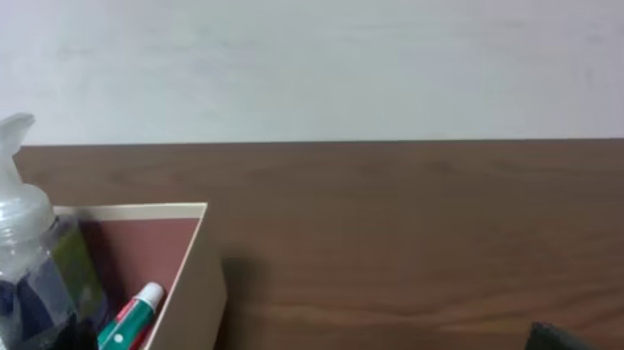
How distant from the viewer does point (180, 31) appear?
56.6cm

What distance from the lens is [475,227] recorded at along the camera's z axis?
0.417 meters

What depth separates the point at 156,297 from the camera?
33.1 centimetres

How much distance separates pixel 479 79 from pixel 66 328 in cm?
56.2

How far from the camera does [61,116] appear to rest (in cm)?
64.5

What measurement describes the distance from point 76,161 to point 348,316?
1.570 feet

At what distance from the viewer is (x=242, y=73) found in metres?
0.585

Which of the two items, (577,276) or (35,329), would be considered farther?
(577,276)

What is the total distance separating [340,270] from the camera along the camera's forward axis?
14.60 inches

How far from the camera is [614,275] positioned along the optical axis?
34.6 cm

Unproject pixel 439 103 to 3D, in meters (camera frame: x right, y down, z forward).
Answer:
(0.170, -0.094, 0.577)

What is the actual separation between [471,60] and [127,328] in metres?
0.485

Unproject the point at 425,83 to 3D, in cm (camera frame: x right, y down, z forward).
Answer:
(14.7, -11.8, 56.6)

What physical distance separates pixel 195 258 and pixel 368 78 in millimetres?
378

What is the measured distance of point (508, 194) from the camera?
0.466 meters

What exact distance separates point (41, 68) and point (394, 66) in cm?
49.3

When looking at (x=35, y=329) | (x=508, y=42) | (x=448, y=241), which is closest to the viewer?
(x=35, y=329)

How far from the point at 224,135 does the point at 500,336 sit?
0.458m

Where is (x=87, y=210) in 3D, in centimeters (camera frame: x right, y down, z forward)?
(-16.6, 2.7, 31.4)

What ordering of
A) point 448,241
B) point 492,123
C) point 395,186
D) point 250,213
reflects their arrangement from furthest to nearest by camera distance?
point 492,123, point 395,186, point 250,213, point 448,241

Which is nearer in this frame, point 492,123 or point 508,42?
point 508,42

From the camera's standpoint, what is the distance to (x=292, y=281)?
362 mm
